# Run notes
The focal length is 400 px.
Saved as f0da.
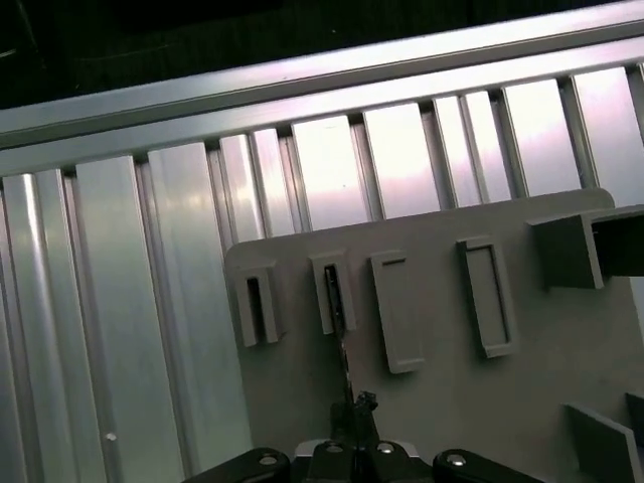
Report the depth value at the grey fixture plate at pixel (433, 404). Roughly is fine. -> 20cm.
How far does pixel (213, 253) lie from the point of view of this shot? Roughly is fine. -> 21cm.
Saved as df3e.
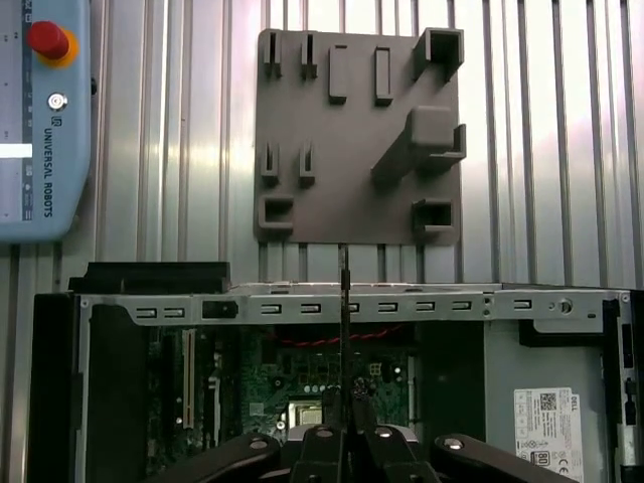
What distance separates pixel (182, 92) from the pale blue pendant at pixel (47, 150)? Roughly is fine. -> 13cm.
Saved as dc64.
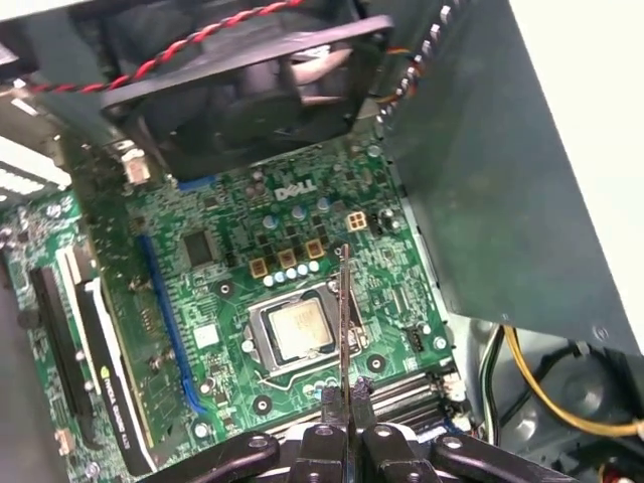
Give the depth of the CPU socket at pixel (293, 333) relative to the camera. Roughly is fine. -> 24cm.
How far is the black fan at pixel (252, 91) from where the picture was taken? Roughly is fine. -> 14cm.
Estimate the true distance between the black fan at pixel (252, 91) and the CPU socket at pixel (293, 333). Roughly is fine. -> 15cm.
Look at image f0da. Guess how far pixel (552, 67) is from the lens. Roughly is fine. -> 22cm.
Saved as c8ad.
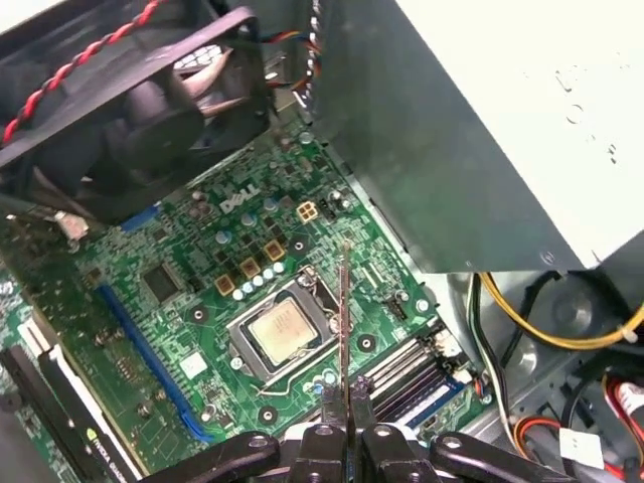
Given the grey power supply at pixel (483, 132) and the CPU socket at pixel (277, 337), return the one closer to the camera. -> The grey power supply.
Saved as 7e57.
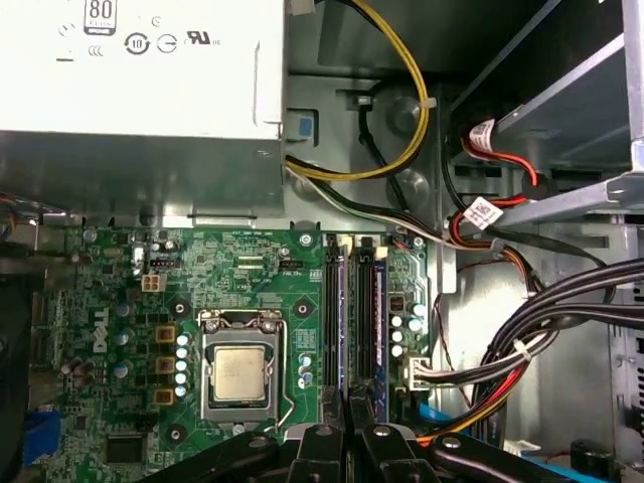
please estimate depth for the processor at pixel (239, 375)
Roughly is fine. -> 24cm.
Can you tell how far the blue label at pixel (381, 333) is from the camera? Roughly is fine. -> 23cm.
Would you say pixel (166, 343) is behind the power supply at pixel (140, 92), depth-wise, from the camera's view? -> Yes.
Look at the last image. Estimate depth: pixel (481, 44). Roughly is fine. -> 23cm.
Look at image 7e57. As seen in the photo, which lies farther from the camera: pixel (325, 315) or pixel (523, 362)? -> Pixel (325, 315).
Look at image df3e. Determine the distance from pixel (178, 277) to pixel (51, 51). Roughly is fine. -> 25cm.
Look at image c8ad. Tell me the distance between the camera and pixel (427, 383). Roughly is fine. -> 24cm.
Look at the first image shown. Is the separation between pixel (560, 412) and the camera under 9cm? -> No.
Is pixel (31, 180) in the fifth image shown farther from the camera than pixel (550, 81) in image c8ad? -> Yes.
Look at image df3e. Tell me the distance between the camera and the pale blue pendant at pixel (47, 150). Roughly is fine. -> 35cm.
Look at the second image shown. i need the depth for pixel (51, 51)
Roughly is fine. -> 34cm.
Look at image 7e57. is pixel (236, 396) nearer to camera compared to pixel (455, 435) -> No.
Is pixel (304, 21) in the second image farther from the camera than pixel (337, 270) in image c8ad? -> Yes.
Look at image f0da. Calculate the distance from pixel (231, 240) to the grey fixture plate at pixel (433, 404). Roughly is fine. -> 13cm.
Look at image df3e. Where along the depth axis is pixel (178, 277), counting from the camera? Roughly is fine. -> 25cm.
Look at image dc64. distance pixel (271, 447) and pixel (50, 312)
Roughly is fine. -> 20cm.
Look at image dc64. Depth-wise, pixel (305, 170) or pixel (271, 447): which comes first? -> Pixel (271, 447).
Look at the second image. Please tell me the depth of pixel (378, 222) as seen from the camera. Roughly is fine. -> 40cm.
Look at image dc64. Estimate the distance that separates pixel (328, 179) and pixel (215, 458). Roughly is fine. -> 20cm.
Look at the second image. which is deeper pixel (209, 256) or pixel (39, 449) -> Pixel (209, 256).
